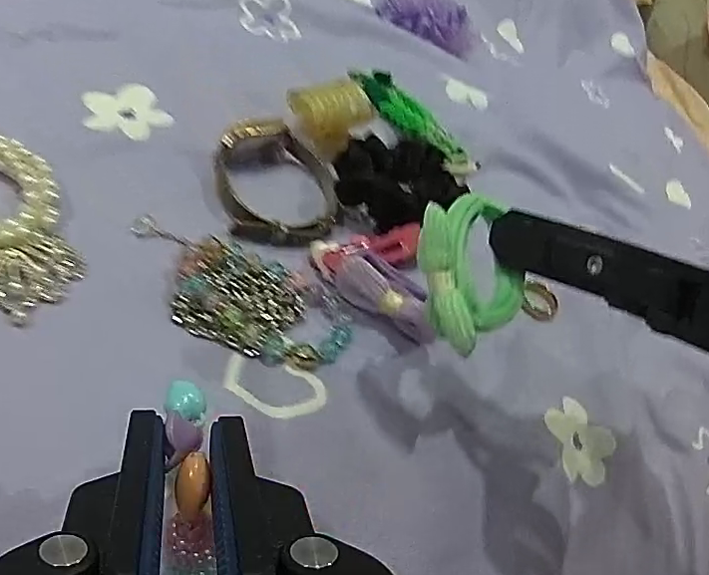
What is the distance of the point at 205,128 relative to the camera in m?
0.28

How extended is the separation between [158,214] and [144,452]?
16.0 centimetres

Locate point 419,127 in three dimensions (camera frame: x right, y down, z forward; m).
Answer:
(0.039, -0.089, 0.339)

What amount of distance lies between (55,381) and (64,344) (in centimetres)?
1.5

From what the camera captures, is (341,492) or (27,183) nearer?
(341,492)

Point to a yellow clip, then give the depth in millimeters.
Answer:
[329,112], 298 millimeters

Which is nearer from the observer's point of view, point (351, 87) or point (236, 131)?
point (236, 131)

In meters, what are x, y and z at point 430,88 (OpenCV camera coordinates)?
(0.055, -0.131, 0.396)

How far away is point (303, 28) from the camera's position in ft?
1.26

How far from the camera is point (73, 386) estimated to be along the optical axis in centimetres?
18.0

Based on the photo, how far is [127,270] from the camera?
21.8 centimetres

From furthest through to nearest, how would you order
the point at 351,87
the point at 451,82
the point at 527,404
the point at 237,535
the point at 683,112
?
the point at 683,112
the point at 451,82
the point at 351,87
the point at 527,404
the point at 237,535

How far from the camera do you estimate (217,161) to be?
0.27m

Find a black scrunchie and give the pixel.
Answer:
(402, 176)

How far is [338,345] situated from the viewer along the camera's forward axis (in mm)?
236

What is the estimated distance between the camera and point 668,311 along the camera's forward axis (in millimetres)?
144

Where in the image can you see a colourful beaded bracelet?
(190, 487)

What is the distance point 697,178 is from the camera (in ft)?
2.25

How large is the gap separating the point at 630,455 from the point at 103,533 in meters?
0.25

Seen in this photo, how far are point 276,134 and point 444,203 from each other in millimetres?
89

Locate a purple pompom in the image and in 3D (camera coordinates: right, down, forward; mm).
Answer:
(424, 12), at (63, -206, 439)

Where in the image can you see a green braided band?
[411,112]

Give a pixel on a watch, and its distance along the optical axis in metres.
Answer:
(268,176), 0.283 metres
